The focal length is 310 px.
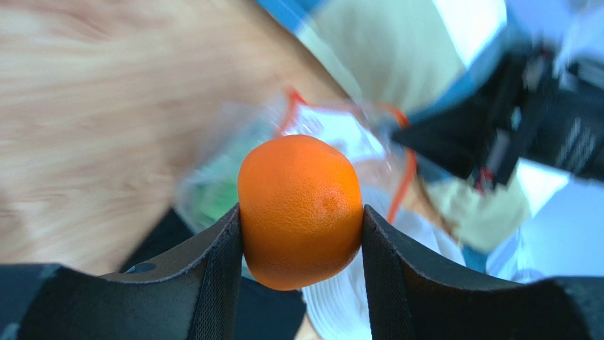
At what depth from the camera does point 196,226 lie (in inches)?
13.34

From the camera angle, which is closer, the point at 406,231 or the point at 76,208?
the point at 76,208

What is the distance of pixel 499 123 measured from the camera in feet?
0.665

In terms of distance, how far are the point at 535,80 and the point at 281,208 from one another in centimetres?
16.9

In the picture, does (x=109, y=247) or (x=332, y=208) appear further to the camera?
(x=109, y=247)

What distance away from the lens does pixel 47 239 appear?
0.277m

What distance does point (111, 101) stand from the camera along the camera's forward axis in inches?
12.44

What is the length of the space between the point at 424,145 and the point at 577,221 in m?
0.691

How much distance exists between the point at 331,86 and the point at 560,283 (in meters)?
0.475

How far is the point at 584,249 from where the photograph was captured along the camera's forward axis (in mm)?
703

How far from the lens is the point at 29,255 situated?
10.60 inches

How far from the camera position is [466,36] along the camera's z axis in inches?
16.69

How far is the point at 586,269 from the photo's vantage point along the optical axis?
71.2 centimetres

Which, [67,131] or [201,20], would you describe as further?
[201,20]

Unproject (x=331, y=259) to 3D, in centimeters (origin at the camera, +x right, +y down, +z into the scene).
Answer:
(1.0, 3.6, 12.7)

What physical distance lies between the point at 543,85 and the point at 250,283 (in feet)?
1.049

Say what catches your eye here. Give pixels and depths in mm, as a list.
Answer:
- orange (301, 211): 121 mm

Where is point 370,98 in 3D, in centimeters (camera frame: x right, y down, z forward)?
(9.8, -11.4, 47.1)
